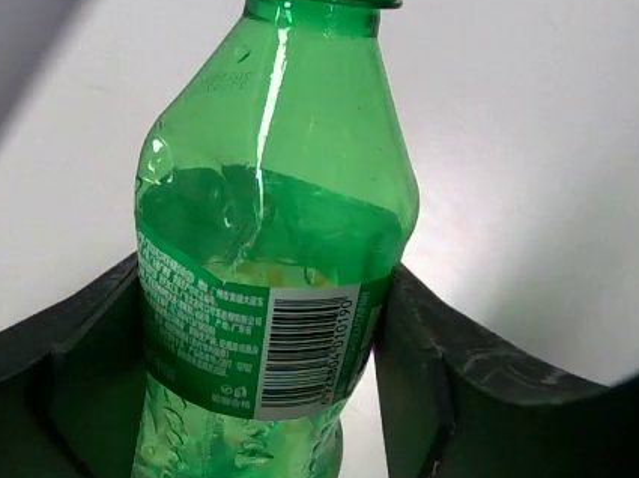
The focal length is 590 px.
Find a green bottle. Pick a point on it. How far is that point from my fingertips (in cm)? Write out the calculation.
Where the fingertips would meet: at (265, 266), depth ≈ 14.9 cm
Green bottle: at (275, 224), depth ≈ 9.9 cm
Forward = object depth - fingertip depth = 9.9 - 14.9 = -5.0 cm
Right of the fingertips ≈ 0.4 cm
Down from the fingertips ≈ -1.3 cm
Distance = √(forward² + right² + down²) = √((-5.0)² + 0.4² + (-1.3)²) = 5.2 cm
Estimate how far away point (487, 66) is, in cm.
41.7
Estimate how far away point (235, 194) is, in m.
0.100
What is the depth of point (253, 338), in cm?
10.5
